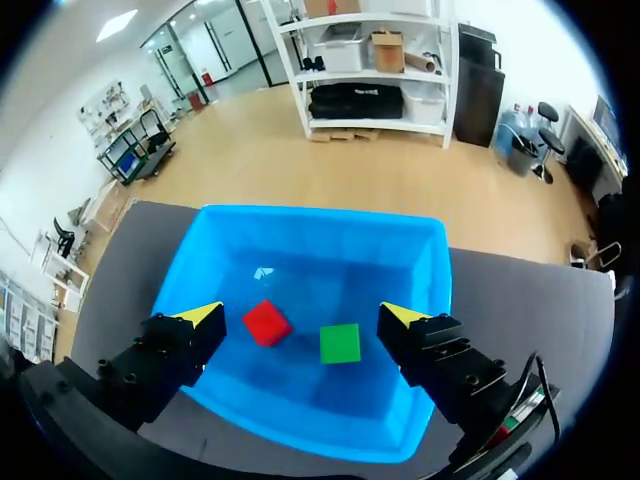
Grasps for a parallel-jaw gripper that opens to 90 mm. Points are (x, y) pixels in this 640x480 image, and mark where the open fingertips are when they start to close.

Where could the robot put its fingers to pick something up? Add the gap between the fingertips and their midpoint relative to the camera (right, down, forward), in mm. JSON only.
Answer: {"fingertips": [[312, 346], [372, 342]], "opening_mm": 53, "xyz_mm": [29, 97, 164]}

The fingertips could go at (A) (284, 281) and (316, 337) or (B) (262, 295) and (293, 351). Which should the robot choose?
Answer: B

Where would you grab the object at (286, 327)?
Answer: [[250, 344], [292, 306]]

